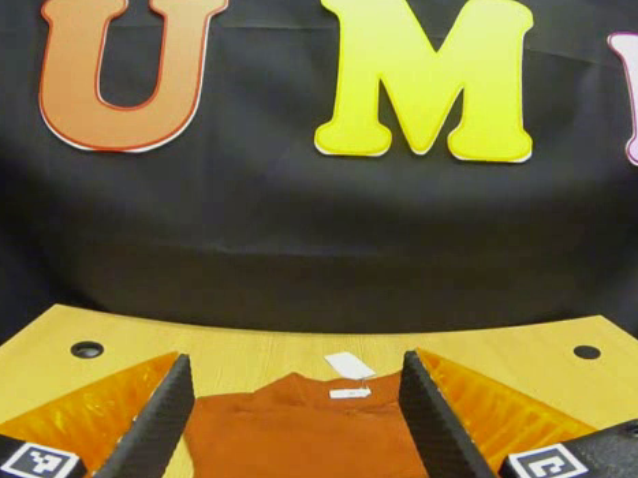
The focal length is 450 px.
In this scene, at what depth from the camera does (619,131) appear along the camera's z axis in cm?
64.6

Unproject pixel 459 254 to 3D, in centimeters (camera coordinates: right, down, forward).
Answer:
(23.3, 3.4, 70.0)

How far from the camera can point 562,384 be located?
57.7cm

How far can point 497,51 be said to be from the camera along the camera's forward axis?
0.60 metres

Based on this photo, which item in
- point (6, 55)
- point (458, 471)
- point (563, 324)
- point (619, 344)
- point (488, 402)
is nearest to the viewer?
point (458, 471)

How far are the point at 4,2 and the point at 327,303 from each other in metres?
0.84

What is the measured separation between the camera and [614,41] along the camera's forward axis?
60.0cm

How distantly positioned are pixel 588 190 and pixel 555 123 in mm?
150

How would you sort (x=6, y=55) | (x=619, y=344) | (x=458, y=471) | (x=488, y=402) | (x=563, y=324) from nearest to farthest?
(x=458, y=471)
(x=488, y=402)
(x=6, y=55)
(x=619, y=344)
(x=563, y=324)

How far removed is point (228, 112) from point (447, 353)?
1.839ft

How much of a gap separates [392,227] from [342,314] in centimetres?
19.4

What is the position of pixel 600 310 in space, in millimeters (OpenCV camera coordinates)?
(594, 196, 782)

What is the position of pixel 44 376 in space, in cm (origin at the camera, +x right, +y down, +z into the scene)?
(-39.5, 24.7, 52.3)

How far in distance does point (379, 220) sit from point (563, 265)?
1.259 feet

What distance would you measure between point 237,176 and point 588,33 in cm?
69.0

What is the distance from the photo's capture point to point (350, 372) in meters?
0.63

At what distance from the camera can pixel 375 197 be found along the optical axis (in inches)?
25.83

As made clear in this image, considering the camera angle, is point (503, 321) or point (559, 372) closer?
point (559, 372)

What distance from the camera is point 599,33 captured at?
23.52 inches

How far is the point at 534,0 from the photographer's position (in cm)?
58.3

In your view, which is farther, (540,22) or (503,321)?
(503,321)

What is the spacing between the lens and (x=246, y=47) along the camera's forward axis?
58.7 cm
